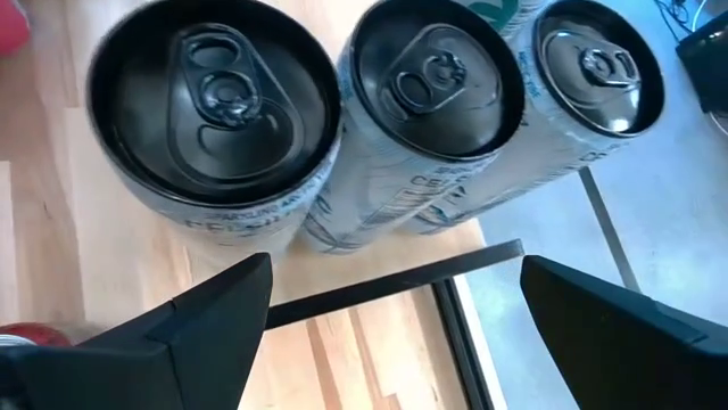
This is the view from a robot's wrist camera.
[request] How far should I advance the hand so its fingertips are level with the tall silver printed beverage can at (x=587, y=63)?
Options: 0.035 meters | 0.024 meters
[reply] 0.035 meters
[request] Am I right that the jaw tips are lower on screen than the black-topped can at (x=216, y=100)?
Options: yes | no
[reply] yes
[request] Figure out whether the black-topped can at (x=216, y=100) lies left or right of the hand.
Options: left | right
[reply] left
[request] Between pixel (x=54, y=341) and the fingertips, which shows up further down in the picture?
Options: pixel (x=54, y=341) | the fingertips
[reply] pixel (x=54, y=341)
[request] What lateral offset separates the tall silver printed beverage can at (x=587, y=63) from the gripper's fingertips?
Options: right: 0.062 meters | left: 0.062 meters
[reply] right: 0.062 meters
